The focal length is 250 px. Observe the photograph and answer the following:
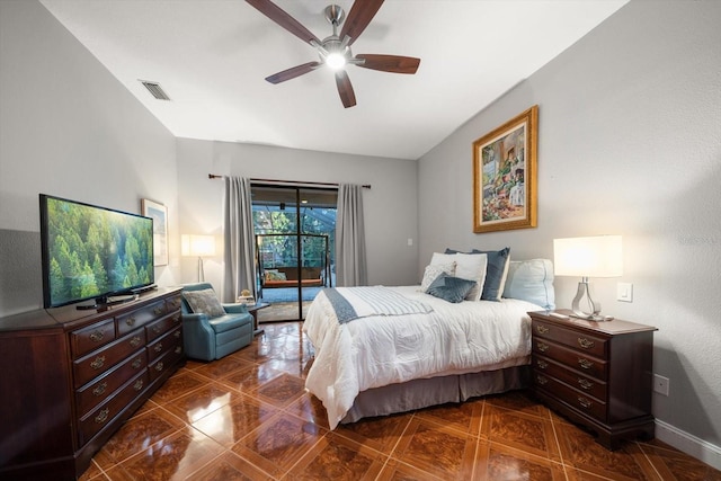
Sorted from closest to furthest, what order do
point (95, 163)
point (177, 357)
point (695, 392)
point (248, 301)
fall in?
point (695, 392) → point (95, 163) → point (177, 357) → point (248, 301)

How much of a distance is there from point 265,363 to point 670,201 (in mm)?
3411

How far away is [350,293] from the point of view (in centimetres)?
253

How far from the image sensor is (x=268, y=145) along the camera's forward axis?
3.98 metres

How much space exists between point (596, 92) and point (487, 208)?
1.32 m

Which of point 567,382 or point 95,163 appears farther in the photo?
point 95,163

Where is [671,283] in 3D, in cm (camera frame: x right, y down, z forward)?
(184, 25, 150)

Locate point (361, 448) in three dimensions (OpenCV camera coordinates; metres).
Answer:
(0.00, 1.24, 1.51)

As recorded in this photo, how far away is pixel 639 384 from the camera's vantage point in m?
1.53

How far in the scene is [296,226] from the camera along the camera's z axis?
425 centimetres

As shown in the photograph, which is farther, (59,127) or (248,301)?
(248,301)

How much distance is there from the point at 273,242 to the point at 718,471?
4.53 meters

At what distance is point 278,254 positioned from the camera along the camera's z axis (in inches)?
167

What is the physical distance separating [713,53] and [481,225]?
191 centimetres

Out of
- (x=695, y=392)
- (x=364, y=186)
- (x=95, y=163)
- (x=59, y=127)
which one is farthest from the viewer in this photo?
(x=364, y=186)

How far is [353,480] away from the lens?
131 centimetres

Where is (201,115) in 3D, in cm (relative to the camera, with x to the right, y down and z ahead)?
(-192, -151, 307)

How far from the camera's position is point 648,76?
159 centimetres

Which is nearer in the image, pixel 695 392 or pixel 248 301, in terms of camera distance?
pixel 695 392

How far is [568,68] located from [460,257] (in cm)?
179

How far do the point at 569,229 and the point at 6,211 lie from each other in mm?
3816

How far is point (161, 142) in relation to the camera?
3275mm

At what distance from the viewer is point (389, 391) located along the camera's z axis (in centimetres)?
180
